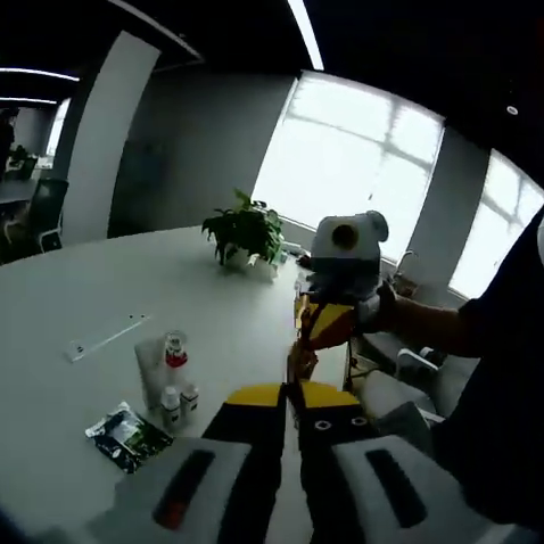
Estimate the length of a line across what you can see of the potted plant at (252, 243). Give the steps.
Real size ≈ 36.4 cm
Edges: (221, 208), (271, 263)
Size in the image = √((271 - 221)² + (263 - 208)²) = 74 px
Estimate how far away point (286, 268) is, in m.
1.46
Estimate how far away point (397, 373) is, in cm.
133.7
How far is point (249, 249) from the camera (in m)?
1.08
